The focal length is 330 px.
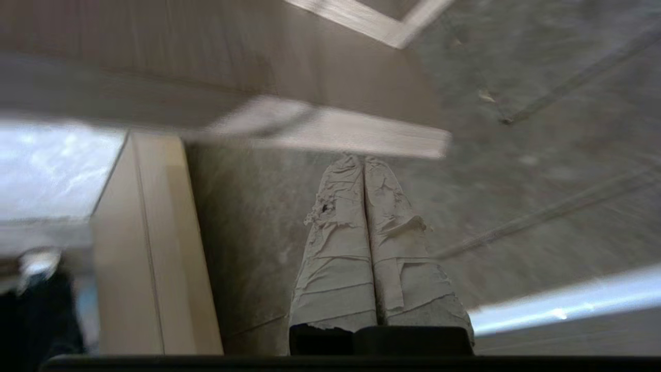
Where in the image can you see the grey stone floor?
(543, 154)

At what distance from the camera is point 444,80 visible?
314 mm
